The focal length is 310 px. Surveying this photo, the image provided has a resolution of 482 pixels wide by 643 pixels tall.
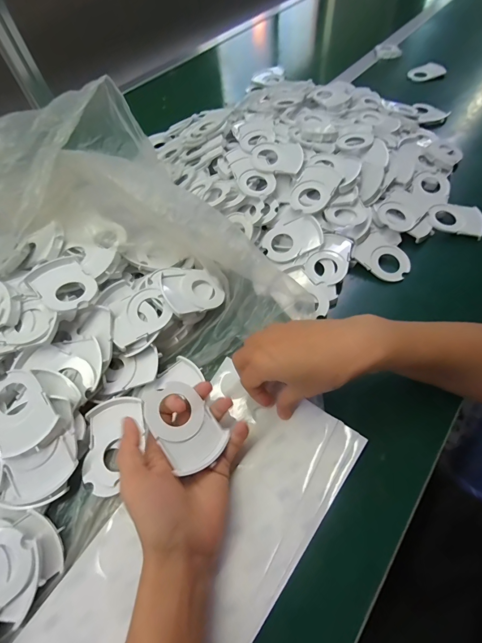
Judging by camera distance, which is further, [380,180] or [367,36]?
[367,36]

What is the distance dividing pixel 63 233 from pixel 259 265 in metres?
0.24

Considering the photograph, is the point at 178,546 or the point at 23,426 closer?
the point at 178,546

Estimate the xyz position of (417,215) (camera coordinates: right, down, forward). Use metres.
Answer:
(0.250, -0.149, 0.426)

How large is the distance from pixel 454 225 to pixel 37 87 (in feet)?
2.71

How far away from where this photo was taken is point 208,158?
0.47m

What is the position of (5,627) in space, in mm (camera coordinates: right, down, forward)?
(-182, 236, 240)

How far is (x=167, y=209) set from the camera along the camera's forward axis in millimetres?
342

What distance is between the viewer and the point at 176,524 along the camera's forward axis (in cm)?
21.9

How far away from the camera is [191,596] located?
21.0cm

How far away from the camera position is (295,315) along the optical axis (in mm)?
364

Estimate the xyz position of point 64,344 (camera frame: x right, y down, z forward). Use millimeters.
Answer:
(-187, 24, 326)

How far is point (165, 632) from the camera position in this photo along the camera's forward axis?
195 mm

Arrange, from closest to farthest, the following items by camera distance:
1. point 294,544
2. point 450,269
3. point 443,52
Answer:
point 294,544 → point 450,269 → point 443,52

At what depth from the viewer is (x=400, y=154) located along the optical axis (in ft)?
1.53

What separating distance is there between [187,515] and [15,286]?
0.30 metres

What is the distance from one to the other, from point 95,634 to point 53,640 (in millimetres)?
31

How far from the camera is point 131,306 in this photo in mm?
348

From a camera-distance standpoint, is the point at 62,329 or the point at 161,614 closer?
the point at 161,614

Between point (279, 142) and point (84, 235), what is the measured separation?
304mm

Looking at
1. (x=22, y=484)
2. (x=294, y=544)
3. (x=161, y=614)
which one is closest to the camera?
(x=161, y=614)

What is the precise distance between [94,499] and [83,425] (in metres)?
0.07

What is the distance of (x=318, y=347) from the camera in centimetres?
24.5
